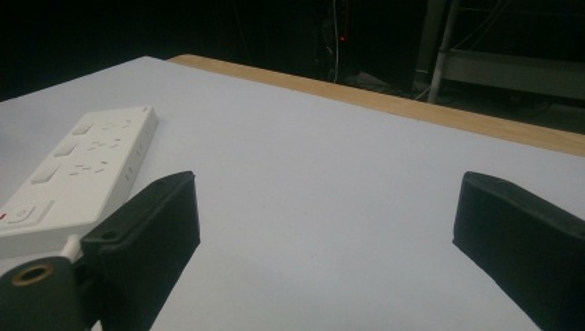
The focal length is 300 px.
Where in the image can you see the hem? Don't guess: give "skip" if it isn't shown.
skip
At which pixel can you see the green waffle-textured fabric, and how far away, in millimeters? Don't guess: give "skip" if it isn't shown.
skip
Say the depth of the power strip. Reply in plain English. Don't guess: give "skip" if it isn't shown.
From where the picture was taken, the power strip is about 280 mm away.
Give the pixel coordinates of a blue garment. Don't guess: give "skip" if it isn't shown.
skip
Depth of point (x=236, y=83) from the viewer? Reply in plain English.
Point (x=236, y=83) appears at a camera distance of 521 mm.
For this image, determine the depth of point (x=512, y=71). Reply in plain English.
The camera depth at point (x=512, y=71) is 1375 mm.
